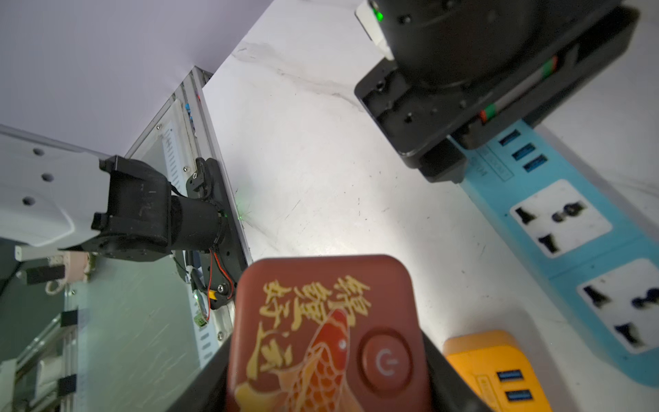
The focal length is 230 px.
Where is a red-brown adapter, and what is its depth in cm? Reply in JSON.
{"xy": [321, 339], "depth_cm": 6.3}
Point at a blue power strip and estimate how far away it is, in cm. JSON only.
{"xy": [560, 217], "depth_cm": 13.5}
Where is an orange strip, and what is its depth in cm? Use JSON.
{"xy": [500, 375], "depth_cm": 13.8}
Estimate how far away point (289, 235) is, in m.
0.271
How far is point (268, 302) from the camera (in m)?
0.067
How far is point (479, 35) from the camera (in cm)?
8.5
